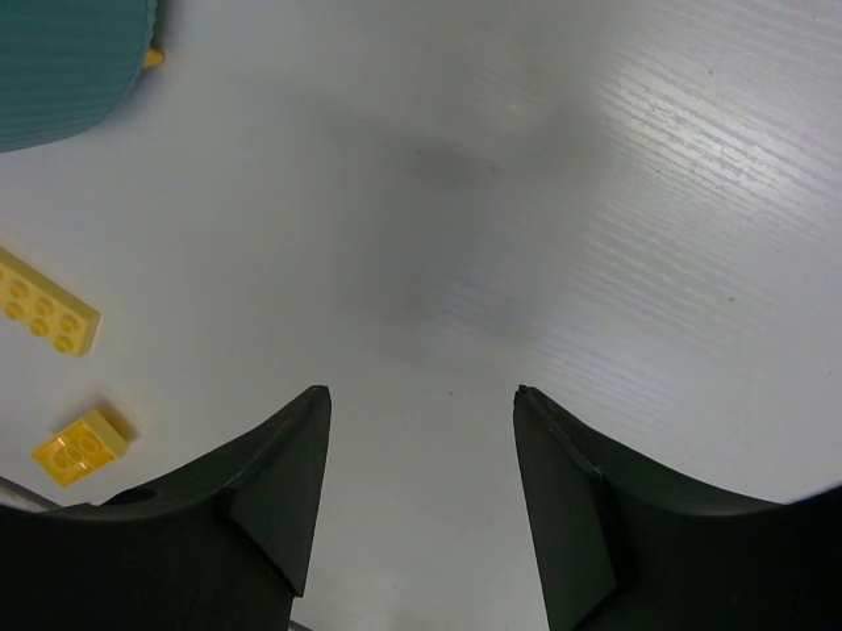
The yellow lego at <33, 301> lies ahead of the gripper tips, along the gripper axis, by 11.1 centimeters.
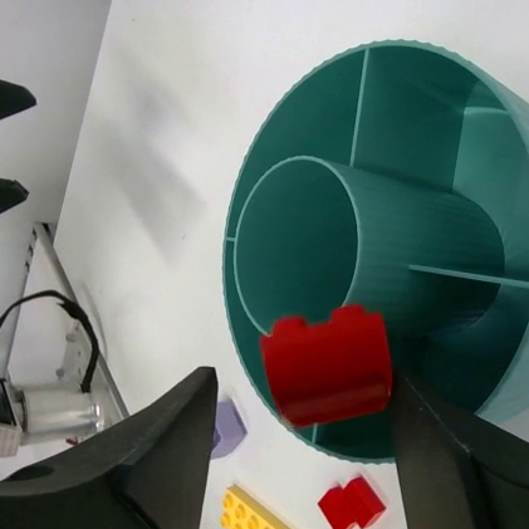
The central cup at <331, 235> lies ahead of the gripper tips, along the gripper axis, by 7.9 centimeters.
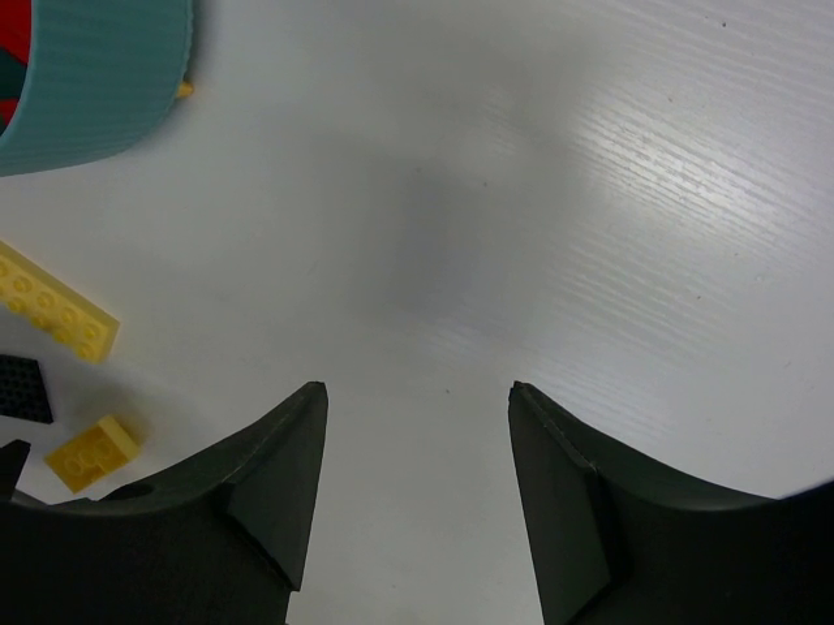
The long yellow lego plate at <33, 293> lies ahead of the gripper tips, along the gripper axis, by 12.6 centimeters.
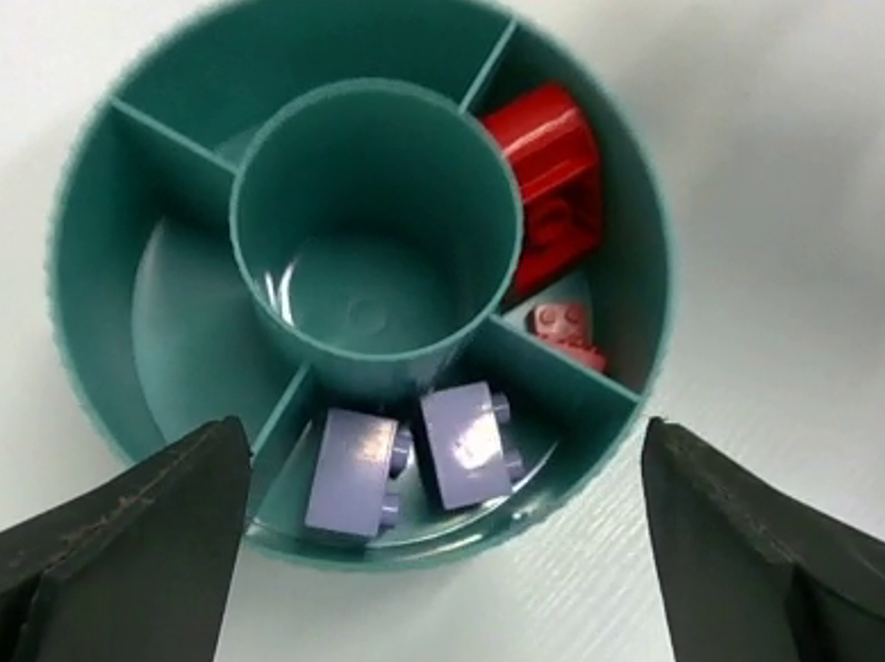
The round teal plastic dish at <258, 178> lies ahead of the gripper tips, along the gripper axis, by 7.2 centimeters.
